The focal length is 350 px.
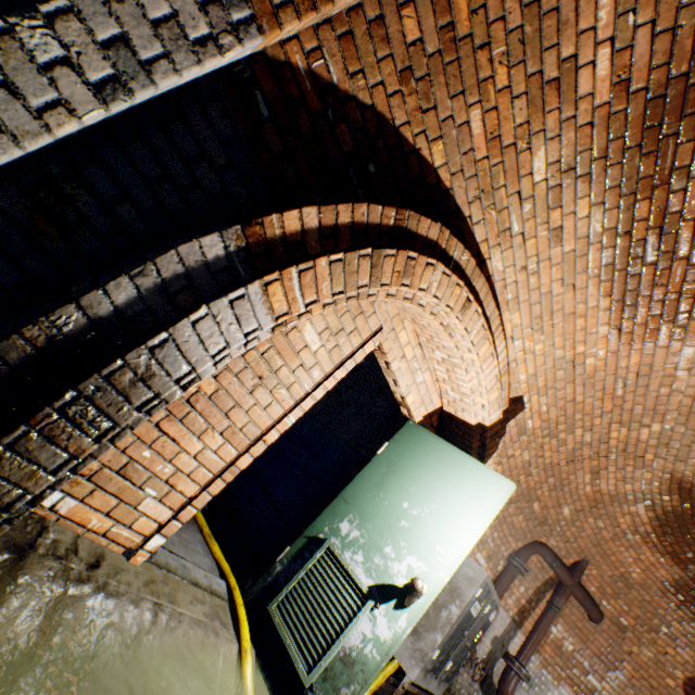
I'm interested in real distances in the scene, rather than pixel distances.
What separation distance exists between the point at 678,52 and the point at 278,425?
317cm

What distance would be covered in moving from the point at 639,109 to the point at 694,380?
2618mm

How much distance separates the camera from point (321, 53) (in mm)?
1636

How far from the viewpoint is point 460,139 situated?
213 cm

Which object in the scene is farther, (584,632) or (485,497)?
(584,632)

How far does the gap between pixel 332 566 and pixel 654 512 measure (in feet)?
16.3

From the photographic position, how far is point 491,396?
3.08 metres

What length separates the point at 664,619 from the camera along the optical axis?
18.1 feet

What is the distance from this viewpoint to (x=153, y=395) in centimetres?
136

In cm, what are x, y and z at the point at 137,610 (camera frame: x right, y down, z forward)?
(-107, 134, 176)

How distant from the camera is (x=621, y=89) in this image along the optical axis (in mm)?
2051

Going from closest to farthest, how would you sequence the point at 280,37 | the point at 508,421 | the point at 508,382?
the point at 280,37, the point at 508,382, the point at 508,421

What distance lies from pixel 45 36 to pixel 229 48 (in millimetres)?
552

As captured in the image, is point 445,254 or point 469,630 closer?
point 445,254

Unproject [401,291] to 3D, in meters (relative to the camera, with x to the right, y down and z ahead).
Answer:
(0.33, -0.34, 2.14)

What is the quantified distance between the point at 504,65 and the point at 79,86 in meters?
2.08

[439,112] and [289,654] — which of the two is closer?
[439,112]

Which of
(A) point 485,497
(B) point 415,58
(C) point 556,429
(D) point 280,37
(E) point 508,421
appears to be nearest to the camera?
(D) point 280,37

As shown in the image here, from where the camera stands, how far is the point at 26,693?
126 centimetres

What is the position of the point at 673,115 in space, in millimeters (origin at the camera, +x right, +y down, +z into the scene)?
(1964, -1396, 2092)

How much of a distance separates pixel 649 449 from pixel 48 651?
217 inches

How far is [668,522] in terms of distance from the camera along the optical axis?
4.85 metres

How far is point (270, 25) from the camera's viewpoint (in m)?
1.32
